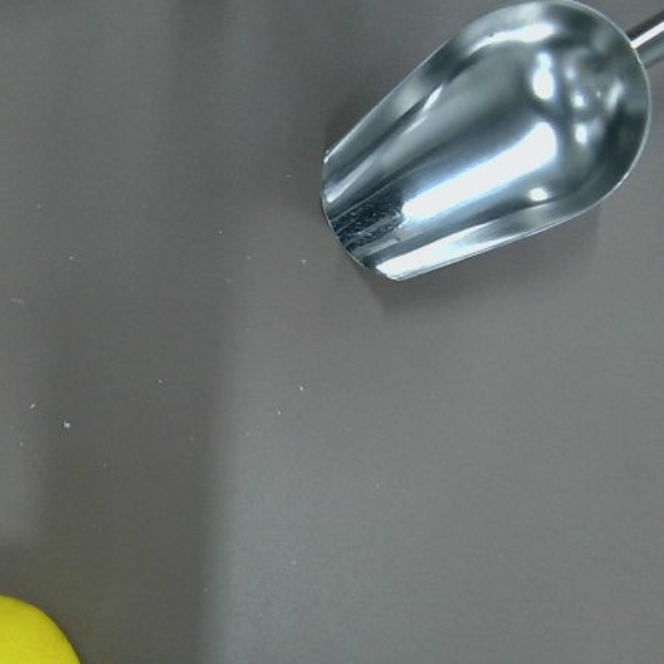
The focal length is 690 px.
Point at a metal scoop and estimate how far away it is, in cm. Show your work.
Pixel: (519, 125)
Edges: (518, 4), (594, 205)
Span in the image = √((594 − 518)² + (205 − 4)²) = 215 px
Real span ≈ 9.4 cm
Depth = focal length × real span / span in the image = 690 × 9.4 / 215 = 30.2 cm
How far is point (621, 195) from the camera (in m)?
0.335
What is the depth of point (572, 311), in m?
0.337
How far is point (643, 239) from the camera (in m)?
0.335
